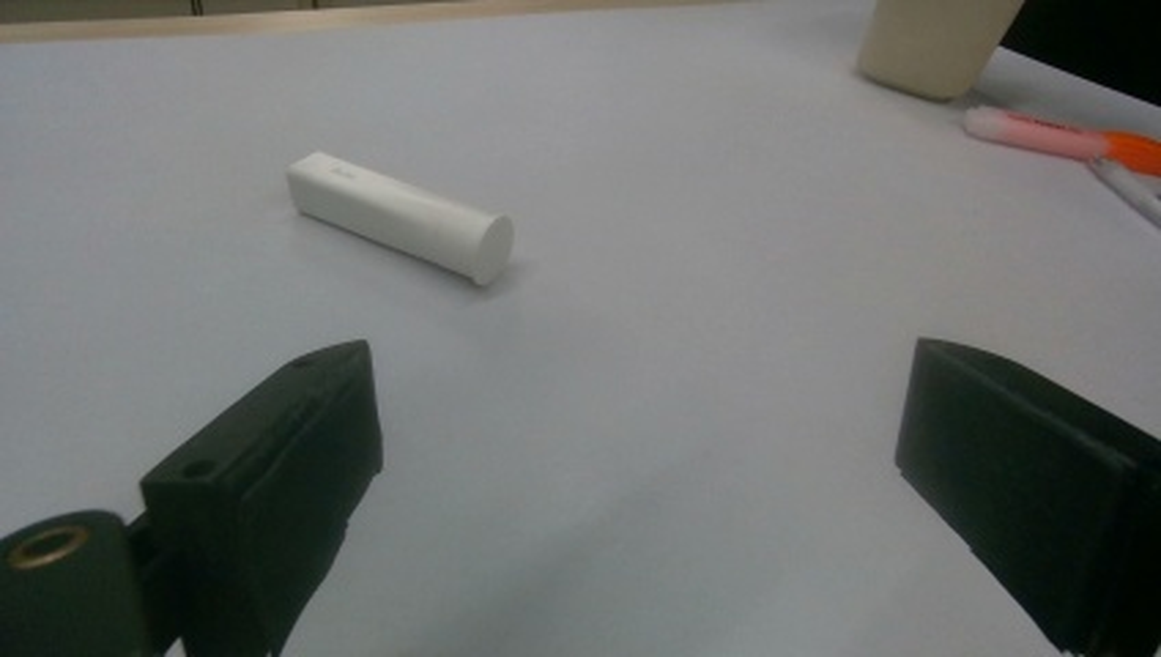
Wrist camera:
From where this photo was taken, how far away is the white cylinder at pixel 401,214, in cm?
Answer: Roughly 21.1cm.
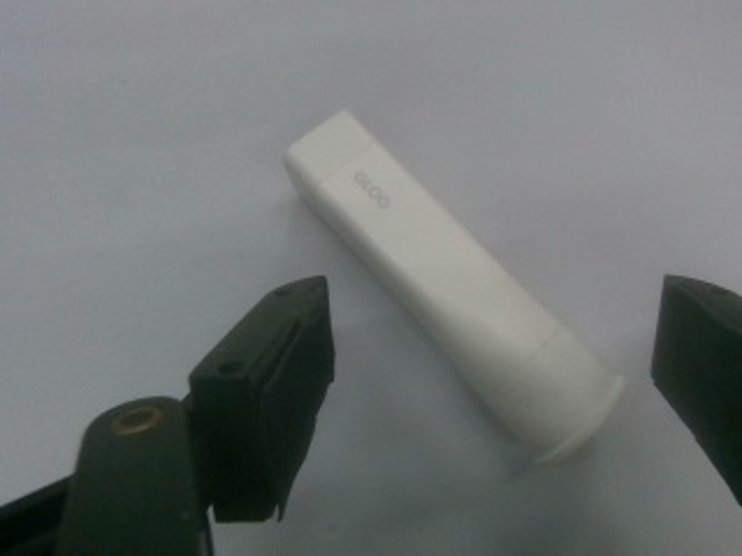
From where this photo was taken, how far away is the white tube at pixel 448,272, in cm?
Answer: Roughly 10.3cm.
